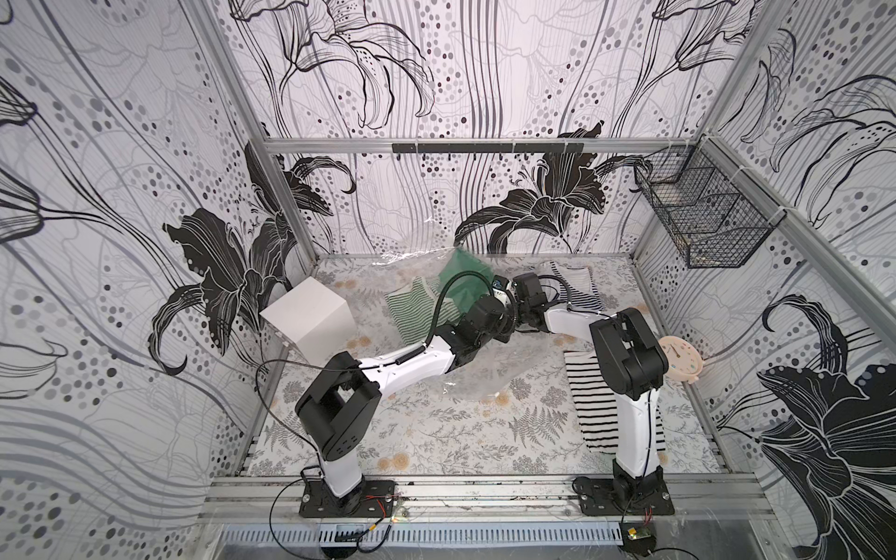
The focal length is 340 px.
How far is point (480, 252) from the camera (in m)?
1.266
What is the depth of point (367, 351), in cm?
98.6
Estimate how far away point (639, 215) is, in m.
1.148
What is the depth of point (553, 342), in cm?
101.0
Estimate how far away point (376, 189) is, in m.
1.065
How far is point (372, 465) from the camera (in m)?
0.804
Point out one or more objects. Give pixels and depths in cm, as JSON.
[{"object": "black wire basket", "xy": [712, 204], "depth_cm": 91.0}]
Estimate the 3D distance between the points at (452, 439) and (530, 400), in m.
0.225
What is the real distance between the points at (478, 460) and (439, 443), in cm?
10.1
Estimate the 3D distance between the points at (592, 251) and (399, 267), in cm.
71.2
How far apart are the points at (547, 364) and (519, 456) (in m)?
0.260
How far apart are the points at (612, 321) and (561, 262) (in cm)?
62.8
